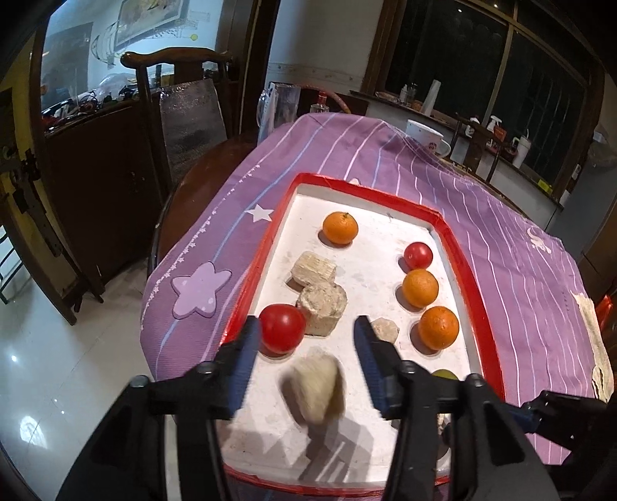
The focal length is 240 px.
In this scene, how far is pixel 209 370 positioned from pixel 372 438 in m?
0.113

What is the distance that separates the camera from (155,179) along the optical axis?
19.79 inches

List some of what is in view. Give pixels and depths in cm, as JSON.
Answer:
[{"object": "red-rimmed tray", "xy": [467, 283], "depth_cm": 20.3}]

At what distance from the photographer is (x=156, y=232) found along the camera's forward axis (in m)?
0.256

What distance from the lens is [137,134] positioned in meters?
0.678

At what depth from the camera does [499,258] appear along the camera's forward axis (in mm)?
293

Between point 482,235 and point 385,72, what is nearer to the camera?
point 482,235

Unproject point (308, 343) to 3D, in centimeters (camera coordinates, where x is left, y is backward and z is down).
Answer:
(-0.1, -15.9, 5.9)

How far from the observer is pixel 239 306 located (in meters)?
0.141

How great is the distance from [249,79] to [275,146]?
4.740 feet

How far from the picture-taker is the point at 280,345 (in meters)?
0.130

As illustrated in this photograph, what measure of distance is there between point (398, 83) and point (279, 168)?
1583 mm

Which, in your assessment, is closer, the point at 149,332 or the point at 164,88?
the point at 149,332

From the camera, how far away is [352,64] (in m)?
1.213

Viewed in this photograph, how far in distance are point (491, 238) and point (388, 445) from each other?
0.392 meters

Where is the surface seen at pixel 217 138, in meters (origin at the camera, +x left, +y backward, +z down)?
(0.286, -0.647, -0.383)

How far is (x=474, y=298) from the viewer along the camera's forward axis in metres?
0.186

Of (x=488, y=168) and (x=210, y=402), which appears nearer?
(x=210, y=402)
